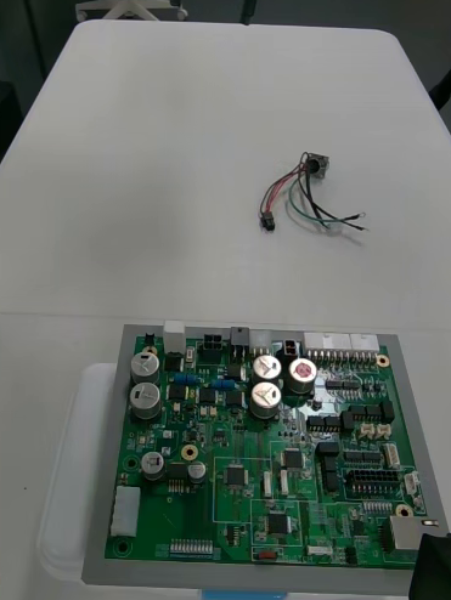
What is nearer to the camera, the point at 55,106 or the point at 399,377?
the point at 399,377

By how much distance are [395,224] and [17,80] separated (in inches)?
97.46

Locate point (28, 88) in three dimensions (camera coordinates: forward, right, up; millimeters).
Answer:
(2426, -1006, 1083)

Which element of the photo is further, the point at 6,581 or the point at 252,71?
the point at 252,71

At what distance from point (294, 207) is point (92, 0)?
338.3cm

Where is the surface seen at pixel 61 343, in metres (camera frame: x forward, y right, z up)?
(0.486, -0.169, -0.045)

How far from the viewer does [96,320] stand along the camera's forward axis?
0.510 meters

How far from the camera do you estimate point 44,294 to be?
20.87 inches

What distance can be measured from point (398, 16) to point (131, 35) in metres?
2.953

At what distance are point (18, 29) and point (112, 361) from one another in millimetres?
3197

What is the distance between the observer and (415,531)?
0.241 meters

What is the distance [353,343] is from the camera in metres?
0.320

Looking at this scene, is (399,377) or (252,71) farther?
(252,71)

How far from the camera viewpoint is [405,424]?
0.962 feet

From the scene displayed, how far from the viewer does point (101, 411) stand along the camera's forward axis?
1.044 ft

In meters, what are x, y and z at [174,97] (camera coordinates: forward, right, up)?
(0.858, -0.091, 0.360)

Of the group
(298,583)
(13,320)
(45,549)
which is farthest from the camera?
(13,320)

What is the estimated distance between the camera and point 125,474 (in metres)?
0.265

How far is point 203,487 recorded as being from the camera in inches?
10.32

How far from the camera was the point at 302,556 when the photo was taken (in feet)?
0.794

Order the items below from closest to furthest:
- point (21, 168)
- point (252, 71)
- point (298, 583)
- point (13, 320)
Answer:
point (298, 583), point (13, 320), point (21, 168), point (252, 71)

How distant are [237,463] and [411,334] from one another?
31.8cm

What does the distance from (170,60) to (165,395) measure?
86.0 cm
